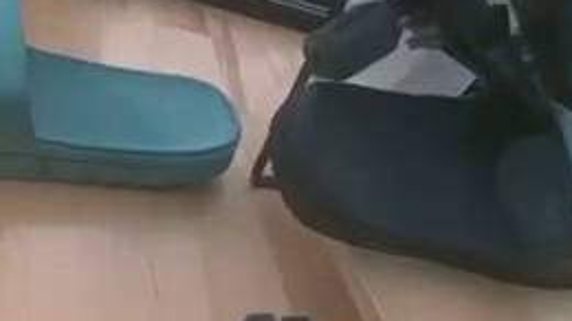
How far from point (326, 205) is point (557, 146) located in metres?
0.120

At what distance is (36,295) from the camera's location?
1.024 feet

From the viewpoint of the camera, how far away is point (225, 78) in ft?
1.783

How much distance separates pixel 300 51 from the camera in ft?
2.085

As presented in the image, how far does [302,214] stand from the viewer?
346 millimetres

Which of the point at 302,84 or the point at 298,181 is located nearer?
the point at 298,181

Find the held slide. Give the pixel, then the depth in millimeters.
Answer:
(454, 190), 365 millimeters

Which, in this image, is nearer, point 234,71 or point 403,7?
point 403,7

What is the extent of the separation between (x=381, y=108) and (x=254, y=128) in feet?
0.503

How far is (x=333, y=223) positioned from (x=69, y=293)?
0.417ft

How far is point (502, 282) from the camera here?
0.390m

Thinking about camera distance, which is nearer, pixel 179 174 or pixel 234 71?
pixel 179 174

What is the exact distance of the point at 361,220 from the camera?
339mm

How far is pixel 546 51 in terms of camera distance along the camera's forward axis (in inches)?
14.45

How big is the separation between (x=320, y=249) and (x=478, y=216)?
10.3 cm

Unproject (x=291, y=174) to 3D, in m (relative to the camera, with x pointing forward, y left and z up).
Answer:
(0.347, -0.002, -0.007)

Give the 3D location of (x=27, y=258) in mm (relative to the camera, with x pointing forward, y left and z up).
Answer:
(326, 122, -46)

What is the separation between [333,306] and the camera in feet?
1.293
